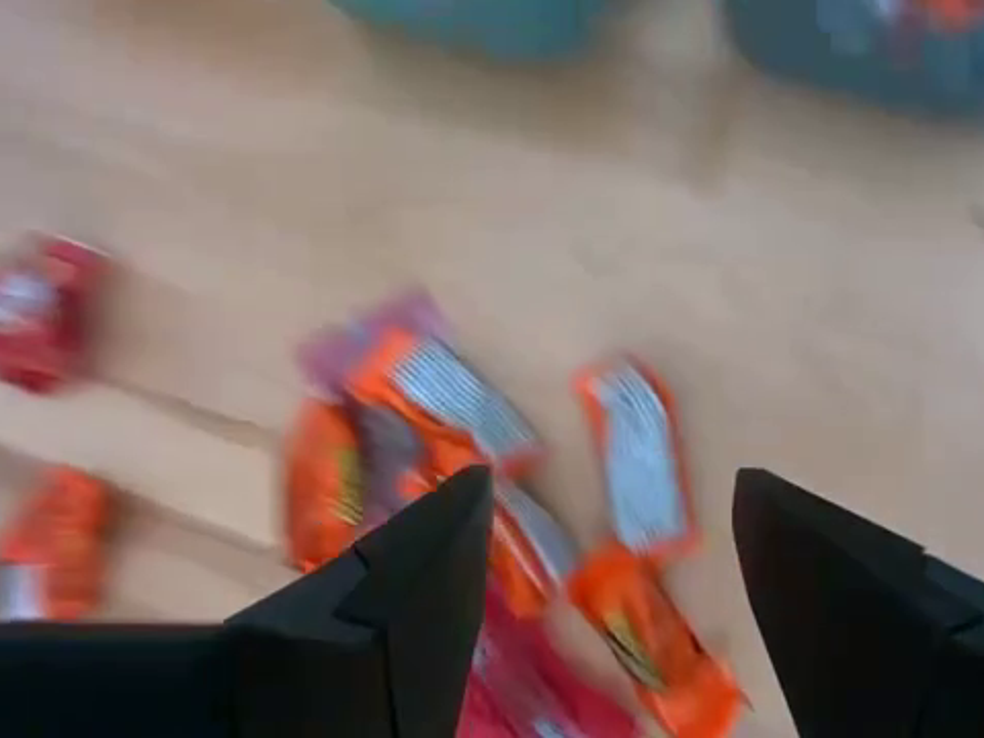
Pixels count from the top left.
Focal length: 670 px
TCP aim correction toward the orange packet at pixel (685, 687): Right: 3.5 cm, down: 12.6 cm.
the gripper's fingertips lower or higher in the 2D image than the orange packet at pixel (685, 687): Higher.
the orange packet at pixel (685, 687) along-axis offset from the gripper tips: 8.1 cm.
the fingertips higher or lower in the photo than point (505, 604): Higher.
